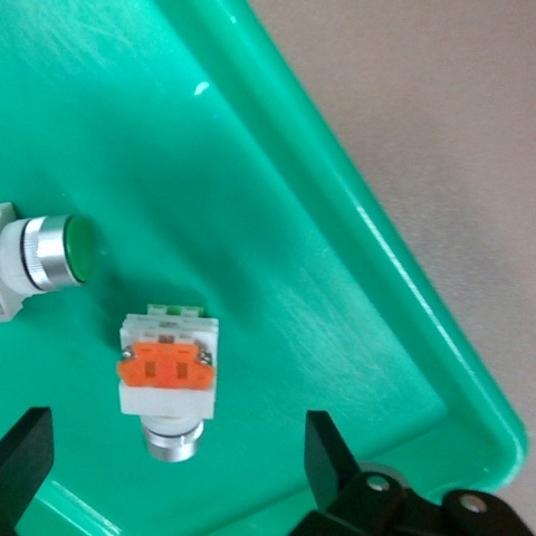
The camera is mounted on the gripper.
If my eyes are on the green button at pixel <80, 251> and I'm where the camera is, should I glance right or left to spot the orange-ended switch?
Right
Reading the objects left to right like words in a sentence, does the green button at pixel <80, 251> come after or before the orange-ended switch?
Before
